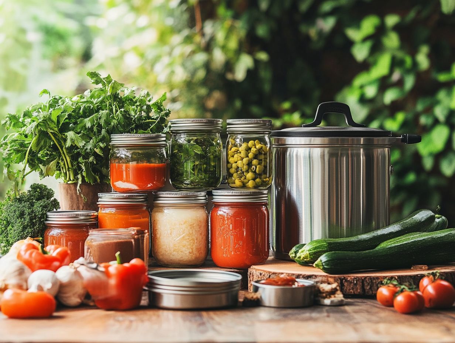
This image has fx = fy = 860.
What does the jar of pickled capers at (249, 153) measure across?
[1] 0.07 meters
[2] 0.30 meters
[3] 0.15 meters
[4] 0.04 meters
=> [1]
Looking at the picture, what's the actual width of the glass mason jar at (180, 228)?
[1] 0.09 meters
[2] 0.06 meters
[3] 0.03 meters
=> [1]
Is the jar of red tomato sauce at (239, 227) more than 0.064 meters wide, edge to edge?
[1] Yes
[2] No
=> [1]
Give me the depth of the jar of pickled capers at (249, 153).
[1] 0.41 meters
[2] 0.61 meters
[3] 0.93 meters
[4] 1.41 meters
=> [4]
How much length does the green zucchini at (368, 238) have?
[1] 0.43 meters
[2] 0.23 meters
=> [2]
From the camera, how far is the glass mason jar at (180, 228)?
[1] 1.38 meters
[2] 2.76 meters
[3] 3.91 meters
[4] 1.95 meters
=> [1]
